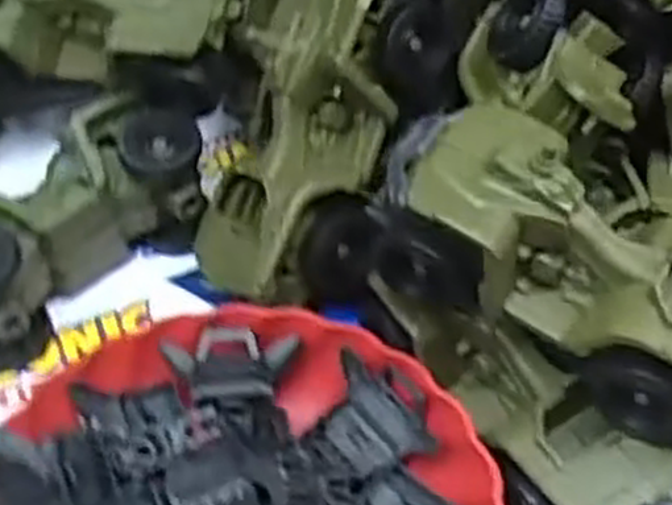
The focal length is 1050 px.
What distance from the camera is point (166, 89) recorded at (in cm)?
56.5

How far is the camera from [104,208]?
1.850 ft

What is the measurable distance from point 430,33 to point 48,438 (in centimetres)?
27.9

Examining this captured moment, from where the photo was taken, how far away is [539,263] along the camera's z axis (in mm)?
461

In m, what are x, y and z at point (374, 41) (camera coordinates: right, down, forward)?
(0.020, -0.108, 0.537)

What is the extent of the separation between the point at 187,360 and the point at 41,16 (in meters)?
0.204

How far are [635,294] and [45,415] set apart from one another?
0.925 feet

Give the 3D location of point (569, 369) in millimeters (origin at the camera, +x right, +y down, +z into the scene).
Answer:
(109, 55, 487)

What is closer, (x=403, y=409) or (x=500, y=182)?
(x=500, y=182)

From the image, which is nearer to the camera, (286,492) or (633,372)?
(633,372)

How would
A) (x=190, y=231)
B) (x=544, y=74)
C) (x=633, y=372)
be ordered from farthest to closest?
(x=190, y=231) > (x=544, y=74) > (x=633, y=372)

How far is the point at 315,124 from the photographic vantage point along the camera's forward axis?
54.5cm

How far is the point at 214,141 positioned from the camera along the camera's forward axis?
0.666 meters

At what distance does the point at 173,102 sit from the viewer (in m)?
0.568

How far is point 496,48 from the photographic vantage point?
50.1cm

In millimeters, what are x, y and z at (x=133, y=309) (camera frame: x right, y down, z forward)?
(-113, 32, 592)

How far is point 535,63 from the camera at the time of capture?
0.495 meters

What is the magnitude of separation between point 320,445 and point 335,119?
16.7 centimetres

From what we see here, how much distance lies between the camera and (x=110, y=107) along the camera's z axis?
0.578 meters

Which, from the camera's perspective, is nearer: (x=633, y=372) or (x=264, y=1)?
(x=633, y=372)

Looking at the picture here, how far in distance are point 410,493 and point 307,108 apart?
0.652ft

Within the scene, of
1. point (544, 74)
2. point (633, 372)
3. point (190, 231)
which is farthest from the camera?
point (190, 231)

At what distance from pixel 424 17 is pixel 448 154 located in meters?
0.119
